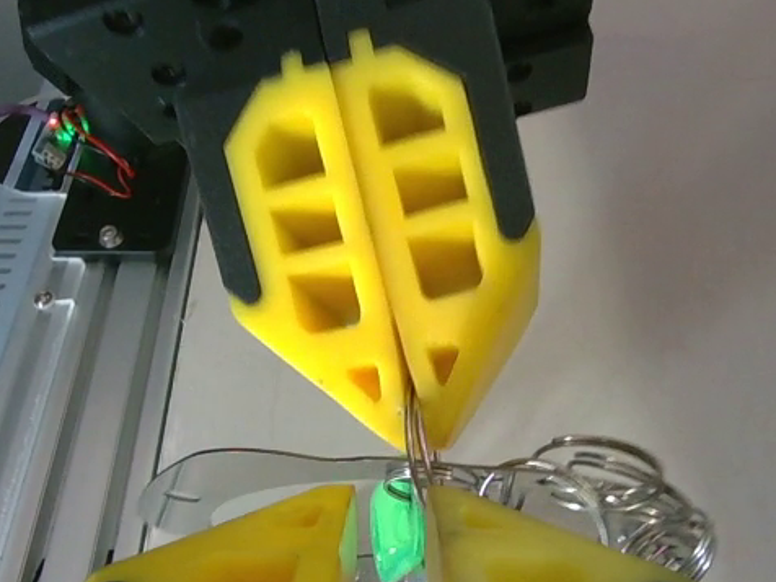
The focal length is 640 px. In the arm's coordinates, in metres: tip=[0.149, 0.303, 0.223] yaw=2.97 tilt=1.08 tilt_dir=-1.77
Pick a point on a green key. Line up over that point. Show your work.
Green key: at (396, 533)
Spot straight below the gripper: (382, 561)
Error right in the image ≈ 0.002 m
Error up in the image ≈ 0.004 m
Image right, in the arm's axes = (cos(yaw), sin(yaw)) = (cos(2.97), sin(2.97)) = (-0.985, 0.171)
Image up, in the arm's axes = (-sin(yaw), cos(yaw)) = (-0.171, -0.985)
Move = error right × image right + error up × image up = 0.002 × (-0.985, 0.171) + 0.004 × (-0.171, -0.985) = (-0.003, -0.004) m
Target = tip + move = (0.149, 0.303) + (-0.003, -0.004) = (0.146, 0.299) m
Distance to move = √((-0.003)² + (-0.004)²) = 0.005 m
Already lined up (within 0.02 m)? 0.005 < 0.02, so yes
